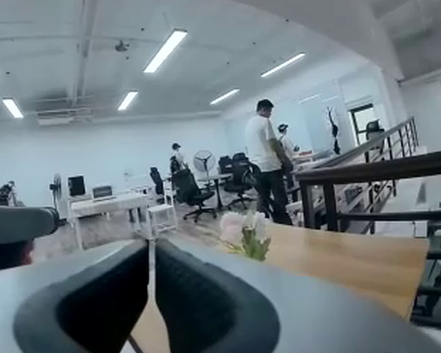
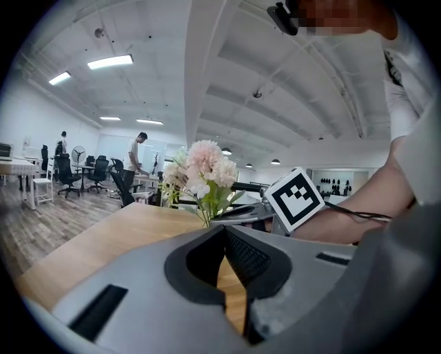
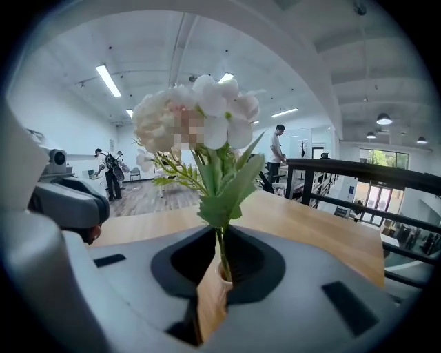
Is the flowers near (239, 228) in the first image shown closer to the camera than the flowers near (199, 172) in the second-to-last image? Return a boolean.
False
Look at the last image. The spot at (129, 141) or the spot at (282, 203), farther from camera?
The spot at (129, 141).
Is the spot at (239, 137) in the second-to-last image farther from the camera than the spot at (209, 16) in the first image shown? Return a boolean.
True
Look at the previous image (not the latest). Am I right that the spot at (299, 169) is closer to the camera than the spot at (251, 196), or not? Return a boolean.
True
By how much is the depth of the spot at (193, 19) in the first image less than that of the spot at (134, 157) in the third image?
1.20 m.
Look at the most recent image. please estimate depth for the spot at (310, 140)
3.56 m.
